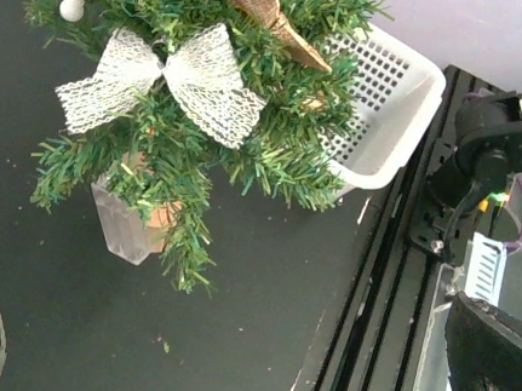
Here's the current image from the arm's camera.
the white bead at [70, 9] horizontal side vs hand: left
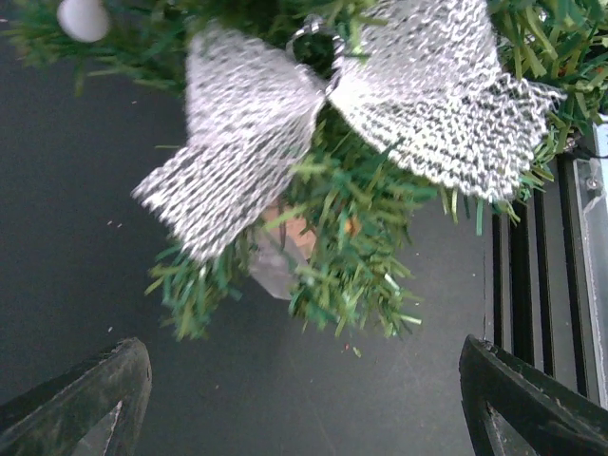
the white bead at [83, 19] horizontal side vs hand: left
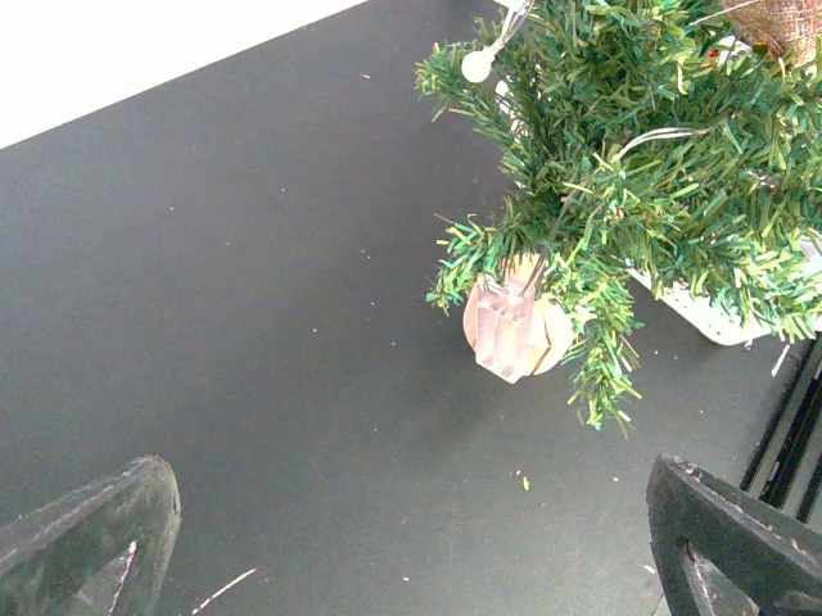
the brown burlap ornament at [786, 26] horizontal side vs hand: right
